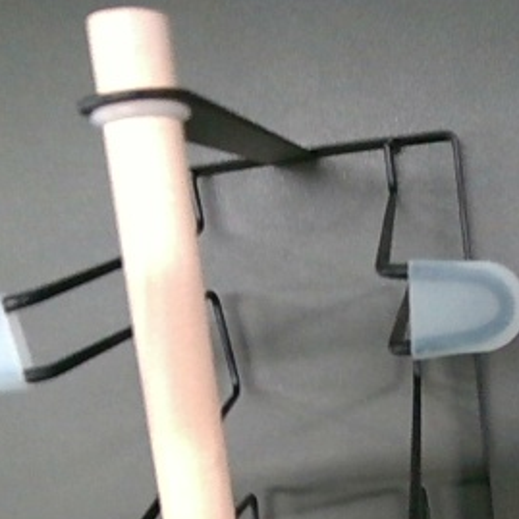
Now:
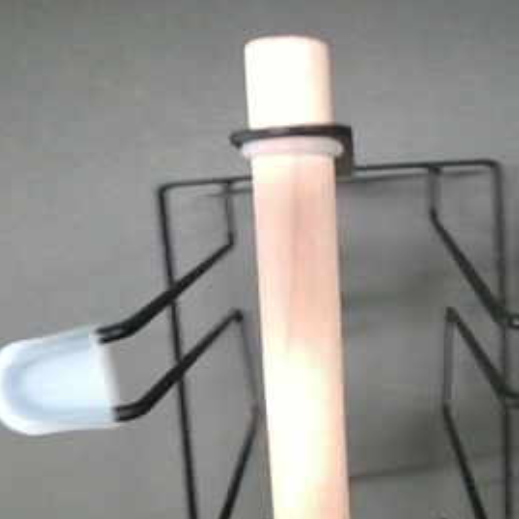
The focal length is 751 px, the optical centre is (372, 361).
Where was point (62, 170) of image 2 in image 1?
[69, 174]
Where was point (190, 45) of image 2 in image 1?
[213, 48]
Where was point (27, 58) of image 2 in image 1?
[41, 56]
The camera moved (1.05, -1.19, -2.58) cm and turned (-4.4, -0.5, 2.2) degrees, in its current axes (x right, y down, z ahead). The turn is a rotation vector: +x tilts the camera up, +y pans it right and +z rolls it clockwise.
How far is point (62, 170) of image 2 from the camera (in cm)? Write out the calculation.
In image 1: (69, 174)
Lens distortion: small
Corrected for the turn = (69, 174) rotated by (4.4, 0.5, -2.2) degrees = (62, 124)
Shift in y = 124 - 170 = -46 px
Pixels from centre = 124 - 361 = -237 px
Depth = (focal length × move down - pixels from centre × move ahead) / shift = (751 × (-1.19) - (-237) × (-2.58)) / (-46) = (-893.69 - 611.46) / (-46) = -1505.15 / (-46) = 32.7 cm
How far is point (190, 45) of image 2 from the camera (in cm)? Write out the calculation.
In image 1: (213, 48)
Lens distortion: small
Corrected for the turn = (213, 48) rotated by (4.4, 0.5, -2.2) degrees = (201, -15)
Shift in y = -15 - 45 = -60 px
Pixels from centre = -15 - 361 = -376 px
Depth = (focal length × move down - pixels from centre × move ahead) / shift = (751 × (-1.19) - (-376) × (-2.58)) / (-60) = (-893.69 - 970.08) / (-60) = -1863.77 / (-60) = 31.1 cm
